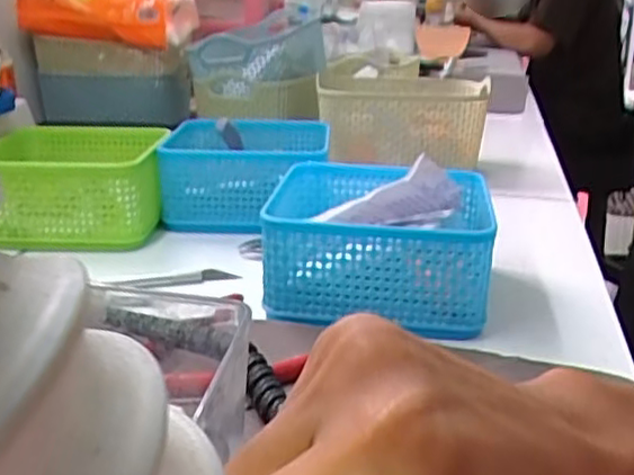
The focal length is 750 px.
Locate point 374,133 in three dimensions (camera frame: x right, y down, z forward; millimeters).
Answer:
(53, -96, 696)

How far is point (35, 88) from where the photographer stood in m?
0.810

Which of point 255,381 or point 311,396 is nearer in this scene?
point 311,396

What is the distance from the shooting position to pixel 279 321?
0.418 meters

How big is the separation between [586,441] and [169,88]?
66.7cm

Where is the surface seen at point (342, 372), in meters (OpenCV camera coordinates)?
(0.006, 0.031, 0.171)

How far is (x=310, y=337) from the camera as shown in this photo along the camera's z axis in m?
0.412

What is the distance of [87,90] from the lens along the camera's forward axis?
0.801 metres

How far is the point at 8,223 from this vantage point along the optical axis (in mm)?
523

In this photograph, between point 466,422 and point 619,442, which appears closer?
point 466,422

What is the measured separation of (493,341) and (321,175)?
0.160 m

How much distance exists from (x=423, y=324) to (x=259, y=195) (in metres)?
0.194

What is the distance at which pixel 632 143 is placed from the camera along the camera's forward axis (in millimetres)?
2149

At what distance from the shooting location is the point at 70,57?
0.788m

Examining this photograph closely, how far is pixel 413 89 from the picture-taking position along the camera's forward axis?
703 mm

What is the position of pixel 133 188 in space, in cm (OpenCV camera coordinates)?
(-12.7, -3.4, 52.0)

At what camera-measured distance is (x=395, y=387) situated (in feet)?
0.526

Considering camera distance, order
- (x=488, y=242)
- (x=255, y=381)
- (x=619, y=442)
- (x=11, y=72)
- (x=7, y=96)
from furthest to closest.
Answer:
(x=11, y=72), (x=7, y=96), (x=488, y=242), (x=255, y=381), (x=619, y=442)

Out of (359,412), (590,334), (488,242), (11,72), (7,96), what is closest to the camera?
(359,412)

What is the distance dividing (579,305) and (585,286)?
1.3cm

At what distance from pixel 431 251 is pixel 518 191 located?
313 millimetres

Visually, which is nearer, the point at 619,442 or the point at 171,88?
the point at 619,442

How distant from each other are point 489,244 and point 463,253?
1.4cm
